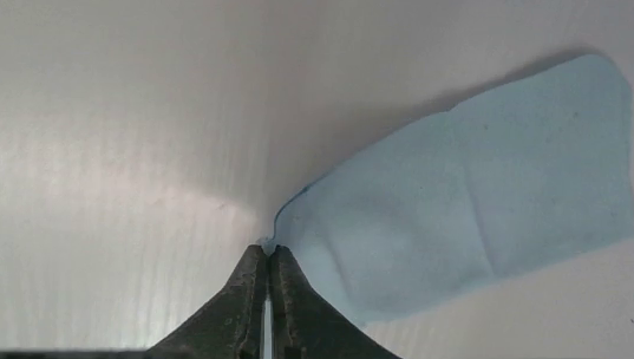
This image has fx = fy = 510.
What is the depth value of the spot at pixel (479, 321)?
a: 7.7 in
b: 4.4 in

a

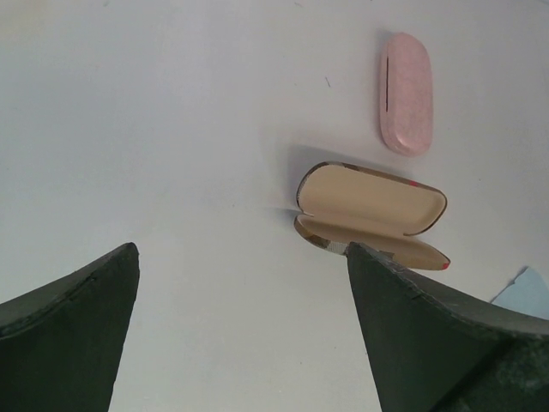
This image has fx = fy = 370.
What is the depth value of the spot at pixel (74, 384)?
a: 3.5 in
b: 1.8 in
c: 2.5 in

a

